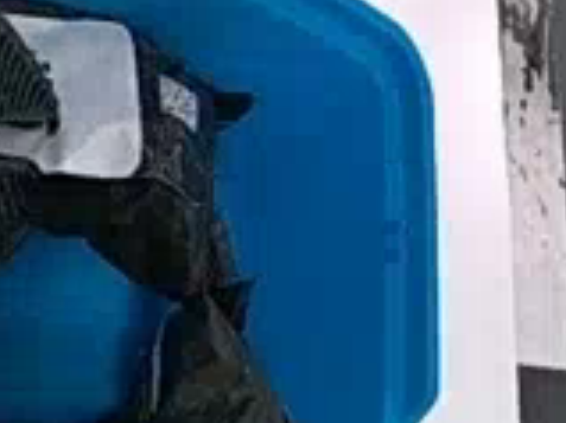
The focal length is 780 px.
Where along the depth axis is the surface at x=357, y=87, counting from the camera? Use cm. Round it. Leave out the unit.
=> 25
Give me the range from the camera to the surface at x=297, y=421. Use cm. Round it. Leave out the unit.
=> 24
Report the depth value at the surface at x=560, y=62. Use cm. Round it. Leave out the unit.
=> 228
